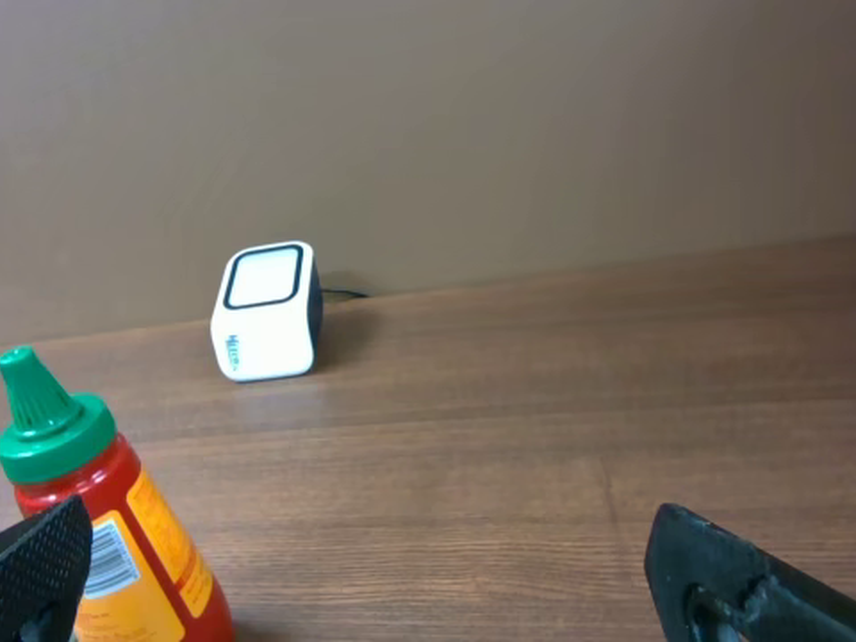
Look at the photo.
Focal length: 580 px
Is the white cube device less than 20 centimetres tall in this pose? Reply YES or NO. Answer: YES
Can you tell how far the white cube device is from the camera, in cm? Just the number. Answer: 50.5
